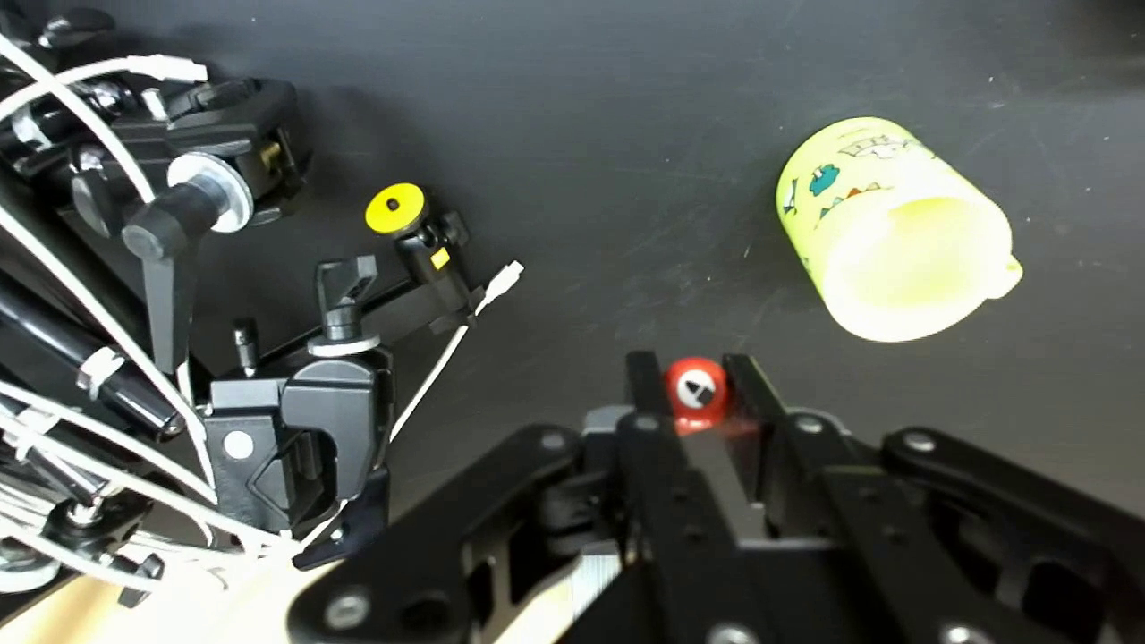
[request] Swinging the camera left or right: which one points it more away from the lime-green mug?
[reply] left
[request] Which side, left or right, should the arm veer to avoid clipping the lime-green mug?
[reply] left
